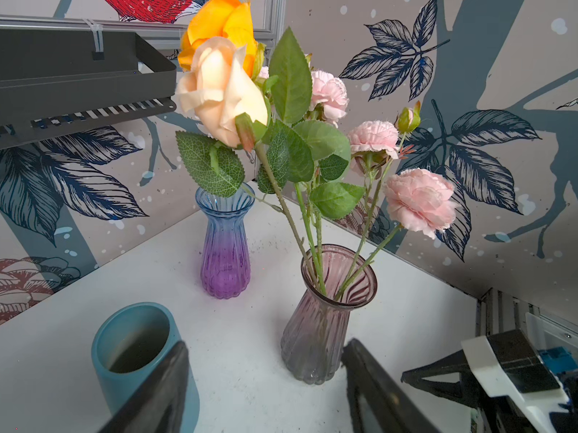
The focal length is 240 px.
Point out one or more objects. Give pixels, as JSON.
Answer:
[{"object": "ribbed pink-grey glass vase", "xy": [323, 322]}]

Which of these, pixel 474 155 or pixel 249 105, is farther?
pixel 474 155

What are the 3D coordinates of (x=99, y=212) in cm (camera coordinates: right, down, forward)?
(-41.0, -0.8, 48.5)

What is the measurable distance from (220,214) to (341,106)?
22.3 centimetres

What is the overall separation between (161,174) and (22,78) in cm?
30.3

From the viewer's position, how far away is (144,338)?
0.842 feet

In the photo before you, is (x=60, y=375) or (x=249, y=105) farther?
(x=60, y=375)

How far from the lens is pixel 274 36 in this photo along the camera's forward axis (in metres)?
0.649

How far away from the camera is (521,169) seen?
51.8 cm

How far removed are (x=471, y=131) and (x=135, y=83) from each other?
614 millimetres

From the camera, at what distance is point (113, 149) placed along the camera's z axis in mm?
462

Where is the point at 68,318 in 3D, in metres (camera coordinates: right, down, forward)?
(-0.413, 0.178, 0.420)

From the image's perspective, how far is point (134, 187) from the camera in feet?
1.743

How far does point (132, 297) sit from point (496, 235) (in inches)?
31.52

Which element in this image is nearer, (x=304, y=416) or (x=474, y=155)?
(x=304, y=416)

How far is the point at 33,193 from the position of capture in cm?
37.9

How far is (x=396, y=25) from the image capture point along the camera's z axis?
0.514 m

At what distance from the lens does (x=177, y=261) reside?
0.556 m
